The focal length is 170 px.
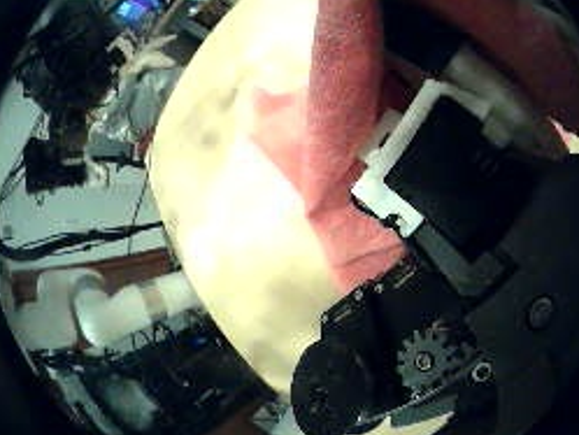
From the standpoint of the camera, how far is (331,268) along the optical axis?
0.182 metres

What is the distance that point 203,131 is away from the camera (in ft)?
0.932

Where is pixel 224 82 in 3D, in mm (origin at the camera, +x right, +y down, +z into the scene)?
(-123, -236, 248)

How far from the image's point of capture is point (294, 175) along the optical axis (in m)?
0.193

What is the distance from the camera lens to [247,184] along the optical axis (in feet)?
0.789

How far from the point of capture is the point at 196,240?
326 mm

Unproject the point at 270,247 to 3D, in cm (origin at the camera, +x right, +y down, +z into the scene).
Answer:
(-2.5, 4.0, 23.3)

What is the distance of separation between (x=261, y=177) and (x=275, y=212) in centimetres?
5.0

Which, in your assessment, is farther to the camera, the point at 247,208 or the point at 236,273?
the point at 236,273

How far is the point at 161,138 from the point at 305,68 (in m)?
0.434

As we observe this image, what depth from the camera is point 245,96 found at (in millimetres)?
224

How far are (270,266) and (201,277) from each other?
19.5 centimetres

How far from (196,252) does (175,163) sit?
20.1cm

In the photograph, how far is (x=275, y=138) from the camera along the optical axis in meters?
0.201

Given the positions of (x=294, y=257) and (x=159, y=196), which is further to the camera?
(x=159, y=196)

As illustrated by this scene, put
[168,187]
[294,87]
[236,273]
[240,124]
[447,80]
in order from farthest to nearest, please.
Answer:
[168,187]
[236,273]
[240,124]
[294,87]
[447,80]

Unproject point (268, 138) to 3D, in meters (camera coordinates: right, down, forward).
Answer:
(-0.028, -0.099, 0.206)

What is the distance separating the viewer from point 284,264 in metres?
0.226

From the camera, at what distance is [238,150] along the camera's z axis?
0.243 m

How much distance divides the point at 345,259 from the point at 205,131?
0.309 m

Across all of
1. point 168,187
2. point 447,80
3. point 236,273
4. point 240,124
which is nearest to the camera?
point 447,80

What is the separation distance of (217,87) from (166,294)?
0.428 metres

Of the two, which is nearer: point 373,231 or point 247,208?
point 373,231
